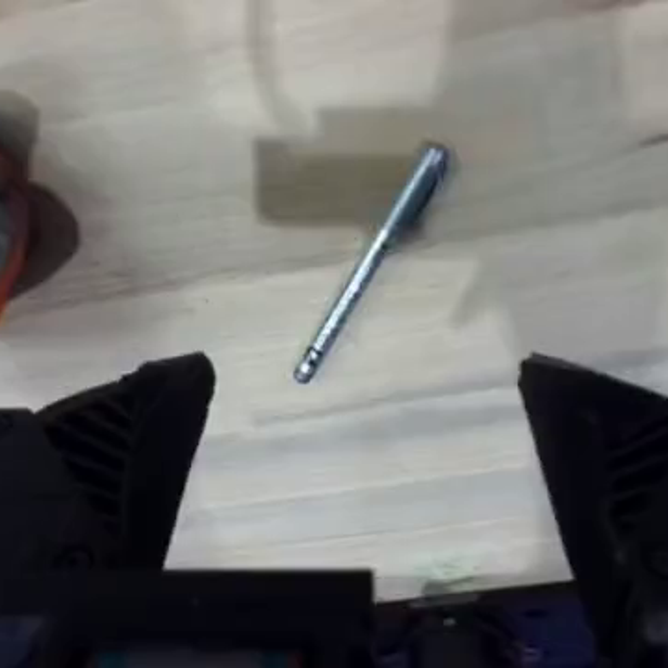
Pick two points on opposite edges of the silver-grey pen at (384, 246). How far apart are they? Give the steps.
True span: about 14.1 cm
Endpoints: (304, 383), (444, 147)
Span in pixels = sqrt((444 - 304)^2 + (383 - 147)^2) = 274 px
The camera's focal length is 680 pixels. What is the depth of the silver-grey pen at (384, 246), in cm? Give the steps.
Distance from the camera = focal length * true span / span in pixels = 680 * 14.1 / 274 = 35.0 cm
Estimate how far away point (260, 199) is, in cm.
32.1
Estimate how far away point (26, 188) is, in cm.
32.2
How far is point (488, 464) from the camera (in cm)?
39.1
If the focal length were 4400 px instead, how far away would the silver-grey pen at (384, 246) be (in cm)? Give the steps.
Distance from the camera = focal length * true span / span in pixels = 4400 * 14.1 / 274 = 226.4 cm
